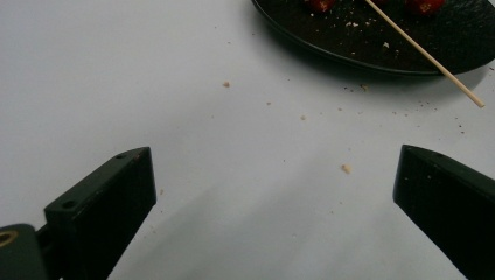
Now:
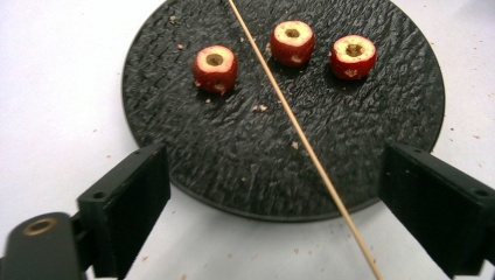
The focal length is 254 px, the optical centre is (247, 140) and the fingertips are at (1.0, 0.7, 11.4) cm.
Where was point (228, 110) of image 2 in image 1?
[328, 22]
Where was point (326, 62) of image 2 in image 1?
[402, 4]
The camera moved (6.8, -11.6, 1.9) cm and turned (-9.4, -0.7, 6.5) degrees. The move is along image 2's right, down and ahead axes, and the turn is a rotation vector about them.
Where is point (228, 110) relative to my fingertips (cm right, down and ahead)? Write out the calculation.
Same point in image 1: (328, 22)
Lens distortion: small
Corrected for the turn = (328, 22) rotated by (9.4, 0.7, -6.5) degrees = (322, -44)
Disparity in y = -44 - 110 = -154 px
Pixels from centre = -44 - 140 = -184 px
Depth = (focal length · move down - pixels from centre · move ahead) / disparity = (254 · (-11.6) - (-184) · 1.9) / (-154) = (-2946.4 - (-349.6)) / (-154) = -2596.8 / (-154) = 16.9 cm
Right of the camera = (x - centre x) · depth / focal length = (228 - 247) · 16.9 / 254 = -1.3 cm
Down from the camera = (y - centre y) · depth / focal length = (110 - 140) · 16.9 / 254 = -2.0 cm
Offset = (right, down, depth) - fingertips = (-1.3, -2.0, 16.9) - (1.0, 0.7, 11.4) = (-2.3, -2.7, 5.5) cm
Between the fingers? no
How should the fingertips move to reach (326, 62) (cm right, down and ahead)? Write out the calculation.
Same point in image 1: (402, 4)
Lens distortion: small
Corrected for the turn = (402, 4) rotated by (9.4, 0.7, -6.5) degrees = (404, -77)
Disparity in y = -77 - 62 = -139 px
Pixels from centre = -77 - 140 = -217 px
Depth = (focal length · move down - pixels from centre · move ahead) / disparity = (254 · (-11.6) - (-217) · 1.9) / (-139) = (-2946.4 - (-412.3)) / (-139) = -2534.1 / (-139) = 18.2 cm
Right of the camera = (x - centre x) · depth / focal length = (326 - 247) · 18.2 / 254 = 5.7 cm
Down from the camera = (y - centre y) · depth / focal length = (62 - 140) · 18.2 / 254 = -5.6 cm
Offset = (right, down, depth) - fingertips = (5.7, -5.6, 18.2) - (1.0, 0.7, 11.4) = (4.7, -6.3, 6.8) cm
Between the fingers? no
